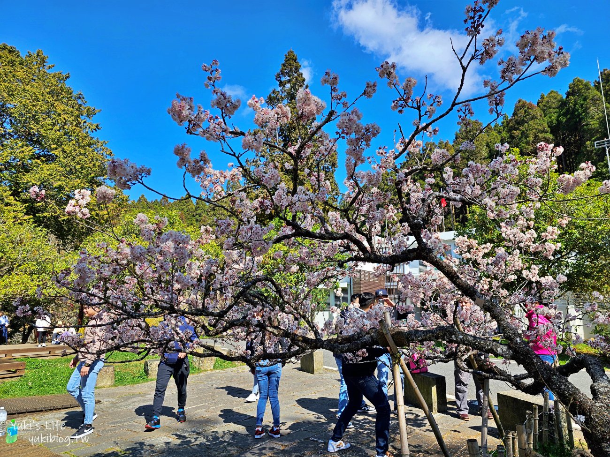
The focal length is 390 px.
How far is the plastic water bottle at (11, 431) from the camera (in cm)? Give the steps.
Endpoints: (12, 419), (11, 443)
Physical size ≈ 28.0 cm
Size in the image = √((12 - 11)² + (443 - 419)²) = 24 px
Depth = focal length × physical size / size in the image = 390 × 28.0 / 24 = 455.0 cm
